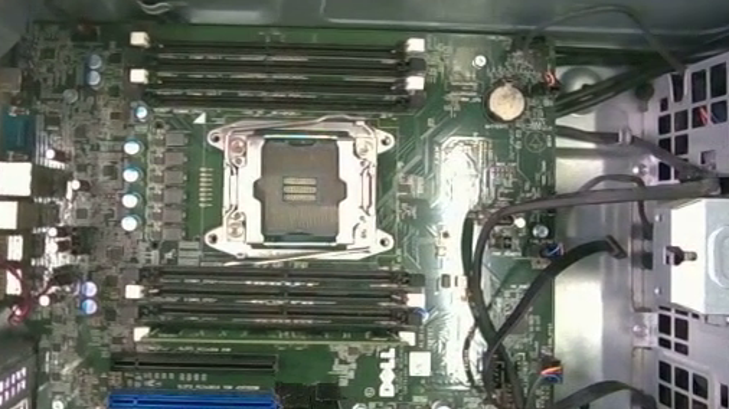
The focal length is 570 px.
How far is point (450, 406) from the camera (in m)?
0.31
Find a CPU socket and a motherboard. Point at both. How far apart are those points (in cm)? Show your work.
CPU socket: at (300, 176), depth ≈ 31.2 cm
Motherboard: at (251, 195), depth ≈ 30.8 cm
Offset across the image ≈ 2.9 cm
Depth offset = 31.2 − 30.8 = 0.4 cm
Distance = √(offset across the image² + depth offset²) = √(2.9² + 0.4²) = 2.9 cm
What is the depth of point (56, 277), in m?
0.30
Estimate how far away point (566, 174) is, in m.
0.33
